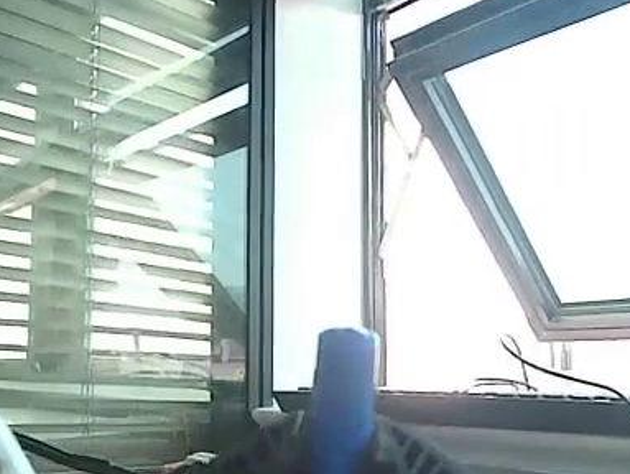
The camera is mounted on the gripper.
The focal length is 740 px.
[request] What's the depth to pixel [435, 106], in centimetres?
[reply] 87.4 centimetres
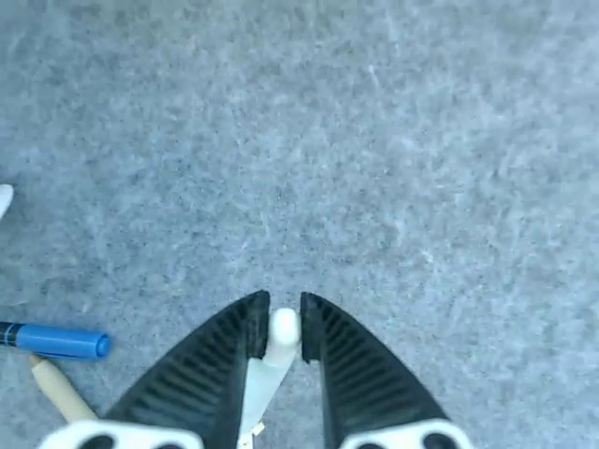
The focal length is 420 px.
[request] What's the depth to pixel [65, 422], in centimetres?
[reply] 21.3 centimetres
